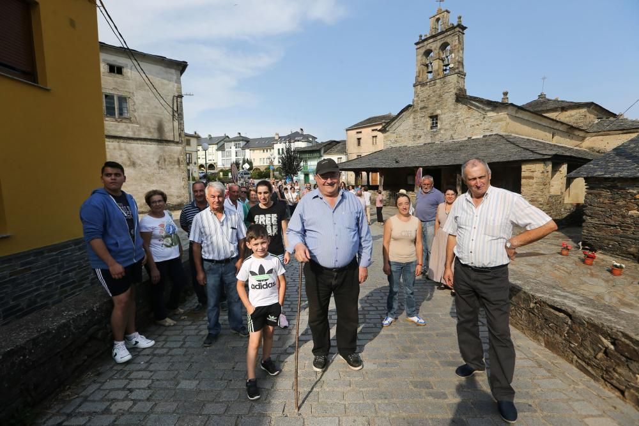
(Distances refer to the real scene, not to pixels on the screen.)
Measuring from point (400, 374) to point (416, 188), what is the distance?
52.8 feet

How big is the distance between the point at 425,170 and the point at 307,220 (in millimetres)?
20438

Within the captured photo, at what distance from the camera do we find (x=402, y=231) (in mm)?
4309

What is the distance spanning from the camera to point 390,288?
4.40 metres

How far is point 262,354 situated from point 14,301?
4292 mm

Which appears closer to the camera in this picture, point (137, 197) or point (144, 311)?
point (144, 311)

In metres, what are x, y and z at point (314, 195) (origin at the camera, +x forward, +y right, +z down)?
(3.24, -0.05, -0.19)

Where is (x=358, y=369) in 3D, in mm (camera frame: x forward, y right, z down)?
(3264, 408, 1654)

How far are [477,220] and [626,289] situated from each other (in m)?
5.83

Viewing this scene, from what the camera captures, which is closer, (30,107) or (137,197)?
(30,107)

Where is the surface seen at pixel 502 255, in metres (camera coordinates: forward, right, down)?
(2.78, 1.65, 0.39)

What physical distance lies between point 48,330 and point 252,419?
199 cm

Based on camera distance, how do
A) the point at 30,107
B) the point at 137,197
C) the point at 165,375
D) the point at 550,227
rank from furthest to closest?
the point at 137,197 > the point at 30,107 > the point at 165,375 > the point at 550,227

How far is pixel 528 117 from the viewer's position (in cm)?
1889

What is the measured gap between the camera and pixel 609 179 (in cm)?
891

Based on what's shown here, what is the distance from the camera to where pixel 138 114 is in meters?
17.5

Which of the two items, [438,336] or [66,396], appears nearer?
[66,396]

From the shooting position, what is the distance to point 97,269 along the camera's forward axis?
10.8 feet

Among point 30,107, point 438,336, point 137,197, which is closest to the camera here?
point 438,336

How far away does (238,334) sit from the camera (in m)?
4.05

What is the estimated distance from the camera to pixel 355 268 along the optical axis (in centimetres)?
334

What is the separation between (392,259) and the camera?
14.3 ft

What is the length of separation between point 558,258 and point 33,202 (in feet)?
38.3
